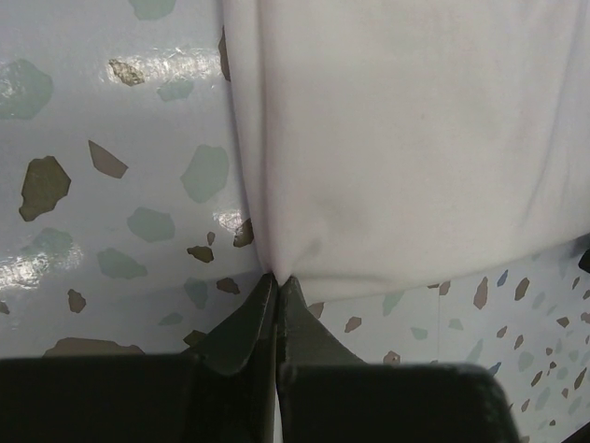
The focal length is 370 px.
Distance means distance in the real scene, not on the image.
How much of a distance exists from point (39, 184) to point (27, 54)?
36mm

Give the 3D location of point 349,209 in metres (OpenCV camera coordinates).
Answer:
(0.022, -0.005, 0.149)

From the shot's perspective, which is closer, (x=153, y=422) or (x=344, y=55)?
(x=153, y=422)

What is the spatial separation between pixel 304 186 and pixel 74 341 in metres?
0.10

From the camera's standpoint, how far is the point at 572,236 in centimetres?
20.8

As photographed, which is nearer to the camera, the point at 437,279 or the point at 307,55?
the point at 307,55

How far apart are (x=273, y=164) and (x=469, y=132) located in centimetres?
9.5

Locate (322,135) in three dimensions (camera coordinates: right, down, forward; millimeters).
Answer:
(10, -33, 138)

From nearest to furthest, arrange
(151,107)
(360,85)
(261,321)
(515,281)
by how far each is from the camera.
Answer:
(261,321) < (151,107) < (360,85) < (515,281)

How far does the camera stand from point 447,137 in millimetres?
161

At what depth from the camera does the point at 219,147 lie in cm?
13.0

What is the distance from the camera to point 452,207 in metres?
0.17

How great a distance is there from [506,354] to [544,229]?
0.328ft

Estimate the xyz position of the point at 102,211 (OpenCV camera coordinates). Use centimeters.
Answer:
(-6.3, -0.3, 11.9)

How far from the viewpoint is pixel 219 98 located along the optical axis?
126 millimetres

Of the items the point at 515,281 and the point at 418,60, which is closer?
the point at 418,60

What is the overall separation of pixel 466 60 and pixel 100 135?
5.78 inches

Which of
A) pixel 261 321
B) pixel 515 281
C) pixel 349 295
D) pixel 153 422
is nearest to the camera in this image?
pixel 153 422

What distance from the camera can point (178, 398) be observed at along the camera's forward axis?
3.4 cm

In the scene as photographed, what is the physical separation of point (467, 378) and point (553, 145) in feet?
0.67

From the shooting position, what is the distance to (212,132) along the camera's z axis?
0.420 feet

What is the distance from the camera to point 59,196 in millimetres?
113

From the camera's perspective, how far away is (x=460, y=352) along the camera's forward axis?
221 mm
